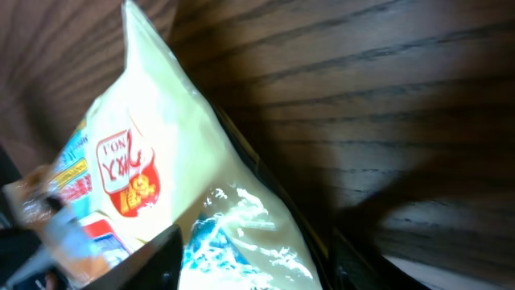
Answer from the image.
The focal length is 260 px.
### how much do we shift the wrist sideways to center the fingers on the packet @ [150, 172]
The lateral shift required before the jaws line up with the packet @ [150, 172] is 1.5 in left.

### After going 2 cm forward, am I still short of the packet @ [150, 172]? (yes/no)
No

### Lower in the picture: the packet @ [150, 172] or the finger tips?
In the picture, the finger tips appear lower than the packet @ [150, 172].

